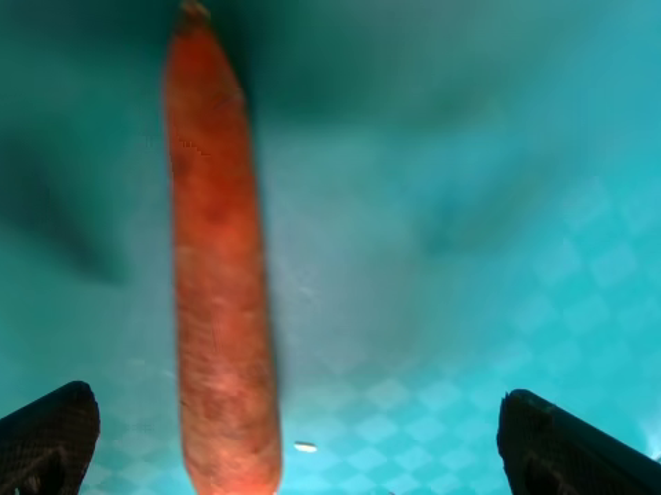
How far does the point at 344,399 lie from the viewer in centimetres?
14.3

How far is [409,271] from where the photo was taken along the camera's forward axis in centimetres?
12.1

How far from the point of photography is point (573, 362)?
0.484ft

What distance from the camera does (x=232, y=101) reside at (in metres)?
0.082

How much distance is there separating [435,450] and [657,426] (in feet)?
0.272

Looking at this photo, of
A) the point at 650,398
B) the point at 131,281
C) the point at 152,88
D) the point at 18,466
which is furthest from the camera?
the point at 650,398

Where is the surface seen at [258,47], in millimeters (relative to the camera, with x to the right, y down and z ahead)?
(-14, -40, 87)

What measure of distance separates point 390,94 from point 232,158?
37 mm

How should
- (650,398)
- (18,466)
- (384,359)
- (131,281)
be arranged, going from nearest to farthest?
(18,466) → (131,281) → (384,359) → (650,398)

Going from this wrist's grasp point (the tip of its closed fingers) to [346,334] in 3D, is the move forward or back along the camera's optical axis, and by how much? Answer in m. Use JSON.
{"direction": "forward", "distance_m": 0.034}

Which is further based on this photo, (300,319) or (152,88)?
(300,319)

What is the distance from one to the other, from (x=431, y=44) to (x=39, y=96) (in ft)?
0.263

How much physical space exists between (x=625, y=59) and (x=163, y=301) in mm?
122

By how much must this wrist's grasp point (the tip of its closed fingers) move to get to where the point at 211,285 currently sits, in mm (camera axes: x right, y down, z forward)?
(-17, -26, -3)

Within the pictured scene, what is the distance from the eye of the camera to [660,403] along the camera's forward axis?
16.4 cm

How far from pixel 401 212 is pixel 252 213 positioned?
0.039 meters

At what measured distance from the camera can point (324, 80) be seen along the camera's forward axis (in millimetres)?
92

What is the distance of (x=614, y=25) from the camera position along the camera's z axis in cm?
9.6

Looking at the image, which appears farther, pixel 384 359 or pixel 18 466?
pixel 384 359

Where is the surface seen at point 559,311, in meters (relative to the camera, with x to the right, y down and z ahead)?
(0.067, 0.019, 0.136)

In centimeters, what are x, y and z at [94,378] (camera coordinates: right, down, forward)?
(-6.9, 3.8, 12.5)

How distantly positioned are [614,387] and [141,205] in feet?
0.528

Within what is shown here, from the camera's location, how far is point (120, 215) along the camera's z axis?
0.101m

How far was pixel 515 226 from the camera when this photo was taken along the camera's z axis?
11.8cm

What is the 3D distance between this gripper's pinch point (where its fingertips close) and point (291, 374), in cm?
4.0

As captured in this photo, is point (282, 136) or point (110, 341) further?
point (110, 341)

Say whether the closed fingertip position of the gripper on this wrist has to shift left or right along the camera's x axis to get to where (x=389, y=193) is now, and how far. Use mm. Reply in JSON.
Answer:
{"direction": "right", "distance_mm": 21}
